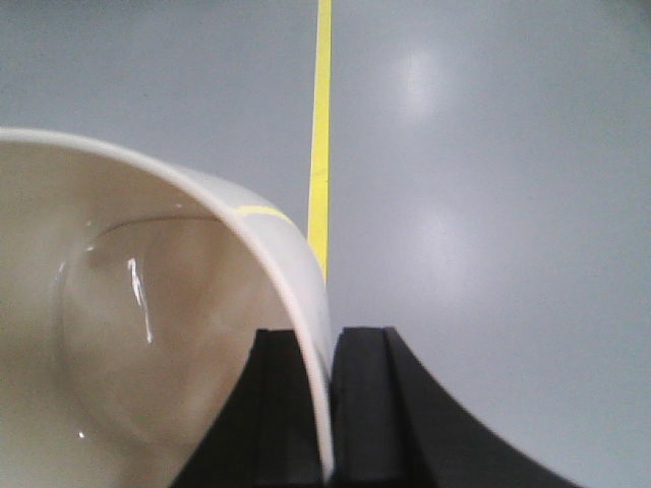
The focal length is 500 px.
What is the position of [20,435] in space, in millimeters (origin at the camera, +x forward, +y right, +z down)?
(169, -101, 70)

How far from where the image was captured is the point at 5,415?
187 mm

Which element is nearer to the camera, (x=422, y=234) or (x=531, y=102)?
(x=422, y=234)

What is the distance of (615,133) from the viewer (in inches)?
60.92

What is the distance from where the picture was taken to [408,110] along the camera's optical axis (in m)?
1.687

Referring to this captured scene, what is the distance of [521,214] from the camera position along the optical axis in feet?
4.496

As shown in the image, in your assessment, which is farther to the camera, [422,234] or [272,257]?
[422,234]

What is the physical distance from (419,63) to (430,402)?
190.9 cm

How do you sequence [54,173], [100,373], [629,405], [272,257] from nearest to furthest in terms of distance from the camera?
[272,257] < [54,173] < [100,373] < [629,405]

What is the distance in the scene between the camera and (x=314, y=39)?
2.001m

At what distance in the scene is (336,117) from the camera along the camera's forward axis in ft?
5.543

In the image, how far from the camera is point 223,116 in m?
1.712

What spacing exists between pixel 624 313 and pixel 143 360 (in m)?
1.243

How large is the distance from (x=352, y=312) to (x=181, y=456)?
1.030 m

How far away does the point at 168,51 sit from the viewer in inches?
78.78

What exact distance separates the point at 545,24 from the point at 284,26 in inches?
40.62

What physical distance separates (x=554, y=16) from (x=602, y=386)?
1.542 m

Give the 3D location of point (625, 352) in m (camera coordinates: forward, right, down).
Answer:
(1.110, 0.656, 0.274)

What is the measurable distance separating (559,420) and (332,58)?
4.699ft

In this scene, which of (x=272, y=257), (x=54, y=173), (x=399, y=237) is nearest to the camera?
(x=272, y=257)

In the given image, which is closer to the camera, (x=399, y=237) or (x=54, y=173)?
(x=54, y=173)

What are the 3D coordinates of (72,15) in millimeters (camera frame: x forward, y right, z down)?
(2234, -1110, -934)

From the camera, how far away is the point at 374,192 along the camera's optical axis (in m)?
1.454
